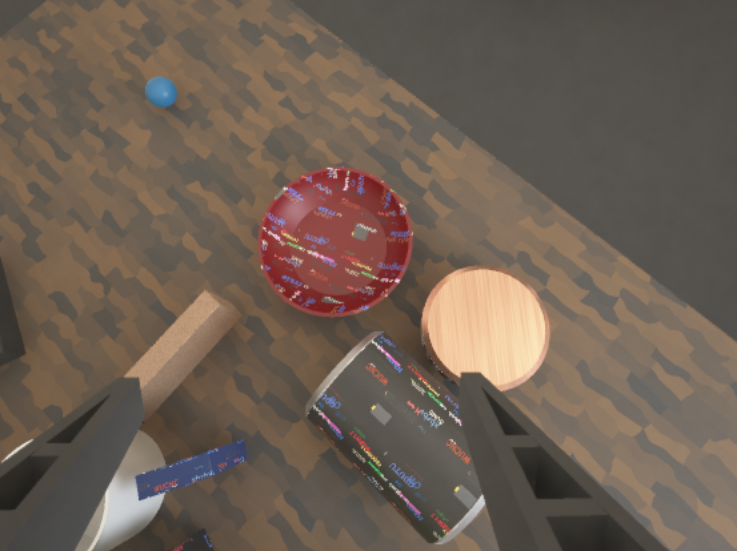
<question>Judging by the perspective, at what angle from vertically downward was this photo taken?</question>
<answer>13 degrees.</answer>
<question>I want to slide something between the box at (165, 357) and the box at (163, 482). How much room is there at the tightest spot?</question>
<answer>4 centimeters.</answer>
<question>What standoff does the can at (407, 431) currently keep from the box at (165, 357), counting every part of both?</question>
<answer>9 centimeters.</answer>
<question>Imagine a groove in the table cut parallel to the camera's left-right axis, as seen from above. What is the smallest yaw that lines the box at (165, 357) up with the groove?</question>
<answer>49 degrees.</answer>
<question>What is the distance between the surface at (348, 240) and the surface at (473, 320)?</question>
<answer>11 centimeters.</answer>
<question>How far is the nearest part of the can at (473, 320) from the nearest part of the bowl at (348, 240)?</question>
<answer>2 centimeters.</answer>
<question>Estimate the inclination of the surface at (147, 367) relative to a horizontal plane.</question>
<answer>1 degree.</answer>
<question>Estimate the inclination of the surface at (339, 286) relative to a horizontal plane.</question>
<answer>0 degrees.</answer>
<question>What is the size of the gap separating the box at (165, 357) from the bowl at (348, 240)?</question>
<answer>3 centimeters.</answer>
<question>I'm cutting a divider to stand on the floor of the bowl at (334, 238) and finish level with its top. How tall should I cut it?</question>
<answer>2 centimeters.</answer>
